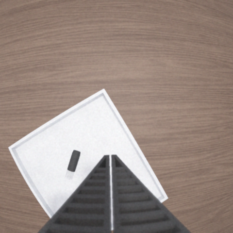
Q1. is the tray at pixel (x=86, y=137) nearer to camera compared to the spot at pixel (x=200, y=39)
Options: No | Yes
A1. Yes

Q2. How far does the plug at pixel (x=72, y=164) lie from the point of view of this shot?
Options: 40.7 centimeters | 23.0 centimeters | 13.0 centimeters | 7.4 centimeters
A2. 23.0 centimeters

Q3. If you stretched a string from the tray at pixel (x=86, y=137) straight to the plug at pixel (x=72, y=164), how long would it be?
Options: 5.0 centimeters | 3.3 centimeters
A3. 5.0 centimeters

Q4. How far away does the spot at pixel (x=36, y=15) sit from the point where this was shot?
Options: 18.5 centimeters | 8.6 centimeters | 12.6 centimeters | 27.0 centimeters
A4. 27.0 centimeters

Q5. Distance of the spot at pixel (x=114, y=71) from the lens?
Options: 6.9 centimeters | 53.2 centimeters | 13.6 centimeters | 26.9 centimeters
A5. 26.9 centimeters

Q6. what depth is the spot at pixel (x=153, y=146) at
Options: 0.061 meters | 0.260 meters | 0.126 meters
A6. 0.260 meters

